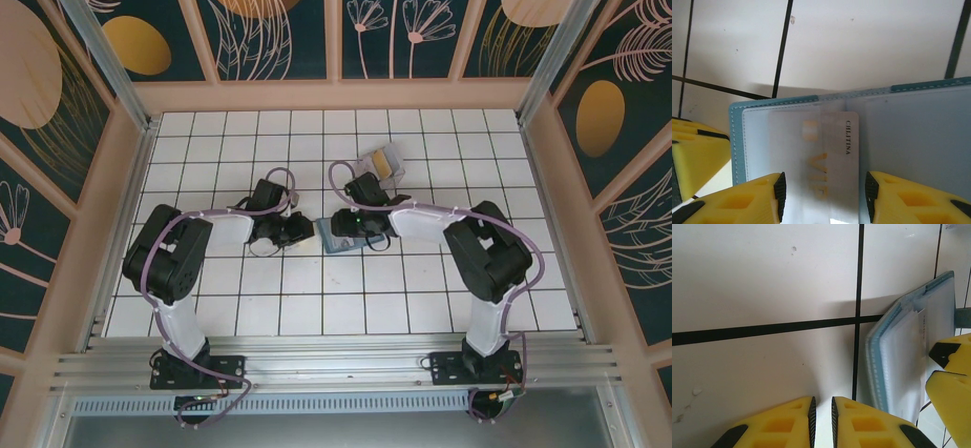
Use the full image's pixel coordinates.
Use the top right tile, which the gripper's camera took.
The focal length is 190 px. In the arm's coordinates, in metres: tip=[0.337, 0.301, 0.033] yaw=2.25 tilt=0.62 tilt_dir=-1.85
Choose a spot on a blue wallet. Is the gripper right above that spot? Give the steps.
Blue wallet: at (919, 135)
Spot straight below the gripper: (829, 178)
Offset right in the picture ≈ 0.044 m
Offset up in the picture ≈ 0.023 m
Picture right, in the arm's axes = (cos(yaw), sin(yaw)) = (cos(2.25), sin(2.25)) = (-0.628, 0.778)
Picture up, in the arm's axes = (-sin(yaw), cos(yaw)) = (-0.778, -0.628)
Move = offset right × picture right + offset up × picture up = 0.044 × (-0.628, 0.778) + 0.023 × (-0.778, -0.628) = (-0.046, 0.020) m
Goal = tip + move = (0.337, 0.301) + (-0.046, 0.020) = (0.291, 0.321) m
Length of the move = √((-0.046)² + 0.020²) = 0.050 m
Lined up (within 0.02 m)? 0.050 ≥ 0.02, so no
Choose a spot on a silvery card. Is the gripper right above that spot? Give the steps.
Silvery card: at (833, 154)
Spot straight below the gripper: (829, 178)
Offset right in the picture ≈ 0.003 m
Offset up in the picture ≈ 0.013 m
Picture right, in the arm's axes = (cos(yaw), sin(yaw)) = (cos(2.25), sin(2.25)) = (-0.628, 0.778)
Picture up, in the arm's axes = (-sin(yaw), cos(yaw)) = (-0.778, -0.628)
Move = offset right × picture right + offset up × picture up = 0.003 × (-0.628, 0.778) + 0.013 × (-0.778, -0.628) = (-0.012, -0.006) m
Goal = tip + move = (0.337, 0.301) + (-0.012, -0.006) = (0.325, 0.295) m
Length of the move = √((-0.012)² + (-0.006)²) = 0.013 m
Lined up (within 0.02 m)? 0.013 < 0.02, so yes
